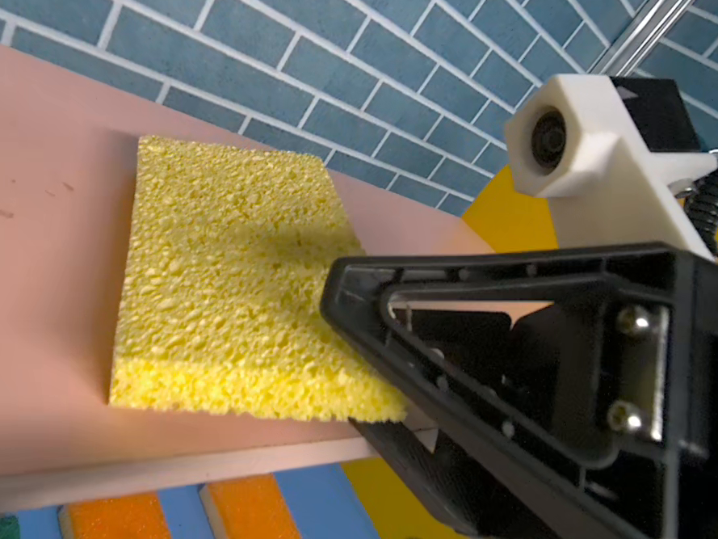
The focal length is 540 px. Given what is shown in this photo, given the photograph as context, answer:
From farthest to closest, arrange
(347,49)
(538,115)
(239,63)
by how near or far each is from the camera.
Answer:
(347,49) → (239,63) → (538,115)

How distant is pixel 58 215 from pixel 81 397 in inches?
2.64

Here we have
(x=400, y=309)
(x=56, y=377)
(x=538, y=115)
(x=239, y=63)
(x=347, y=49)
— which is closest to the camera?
(x=56, y=377)

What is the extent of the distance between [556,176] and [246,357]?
0.343 ft

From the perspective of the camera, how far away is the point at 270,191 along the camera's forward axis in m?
0.200

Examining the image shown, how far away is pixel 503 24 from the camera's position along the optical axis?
629 mm

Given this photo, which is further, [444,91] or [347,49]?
[444,91]

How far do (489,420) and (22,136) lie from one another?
17.1 centimetres

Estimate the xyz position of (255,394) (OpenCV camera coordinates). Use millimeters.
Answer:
(-27, 29, 132)

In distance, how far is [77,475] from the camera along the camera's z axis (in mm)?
103

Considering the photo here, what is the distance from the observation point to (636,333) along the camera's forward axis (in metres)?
0.119

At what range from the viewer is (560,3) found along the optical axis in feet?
2.181

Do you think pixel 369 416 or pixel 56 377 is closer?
pixel 56 377

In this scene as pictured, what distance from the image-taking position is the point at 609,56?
78.8 centimetres

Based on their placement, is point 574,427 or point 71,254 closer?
point 574,427

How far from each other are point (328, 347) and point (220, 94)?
380mm

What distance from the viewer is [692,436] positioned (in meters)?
0.113

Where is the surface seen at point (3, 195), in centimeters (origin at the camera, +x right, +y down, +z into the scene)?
(-10.7, -2.0, 14.5)

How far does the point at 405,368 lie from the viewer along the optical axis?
12.4 centimetres

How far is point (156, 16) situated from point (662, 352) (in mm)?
390

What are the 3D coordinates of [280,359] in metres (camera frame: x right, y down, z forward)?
(-0.021, 0.021, 0.134)

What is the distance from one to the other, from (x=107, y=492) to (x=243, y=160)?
5.19 inches

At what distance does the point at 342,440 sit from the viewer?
16.2 cm
